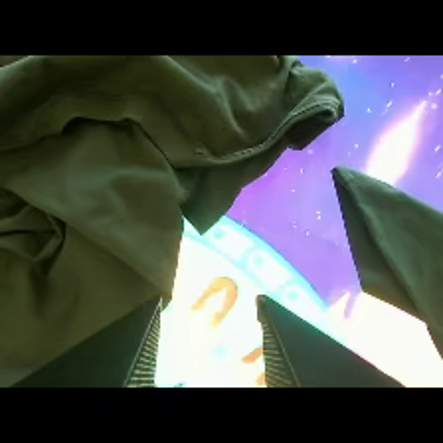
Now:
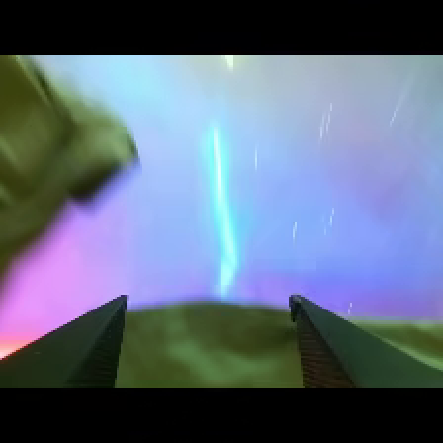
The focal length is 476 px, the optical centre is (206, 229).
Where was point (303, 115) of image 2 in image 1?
out of view
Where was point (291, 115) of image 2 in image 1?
out of view
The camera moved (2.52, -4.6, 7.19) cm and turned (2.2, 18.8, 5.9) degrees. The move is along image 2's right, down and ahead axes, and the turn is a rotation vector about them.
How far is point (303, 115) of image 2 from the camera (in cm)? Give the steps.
Match in image 1: out of view, so can't triangulate
Depth: about 42.3 cm
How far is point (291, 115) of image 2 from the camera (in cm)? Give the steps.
Match in image 1: out of view, so can't triangulate
Depth: about 42.2 cm
